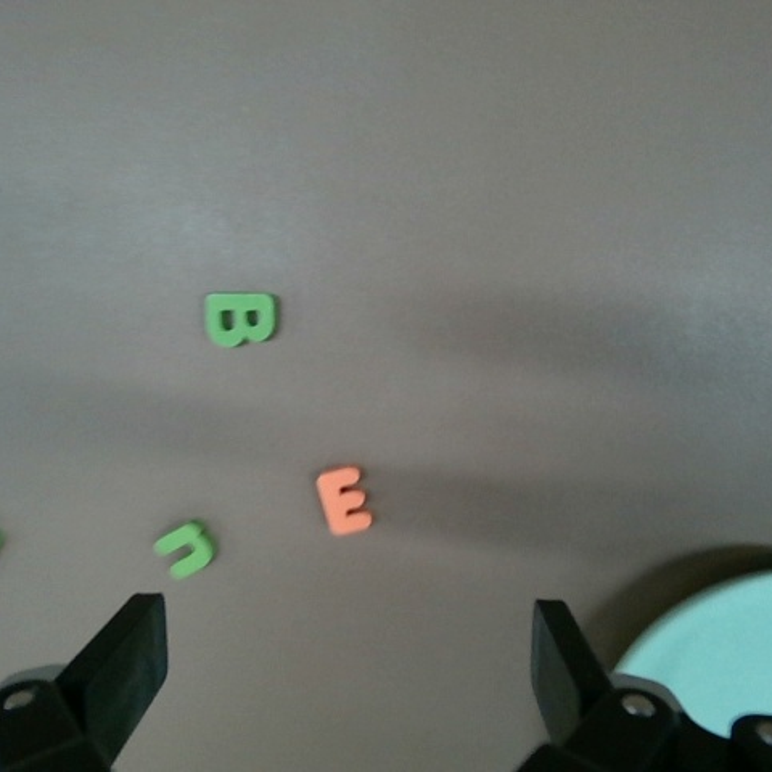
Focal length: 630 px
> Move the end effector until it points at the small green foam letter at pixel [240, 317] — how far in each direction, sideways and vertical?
left 60 millimeters; up 86 millimeters
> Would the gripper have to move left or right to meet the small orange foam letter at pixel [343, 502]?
left
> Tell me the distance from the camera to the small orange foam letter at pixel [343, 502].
roughly 303 millimeters
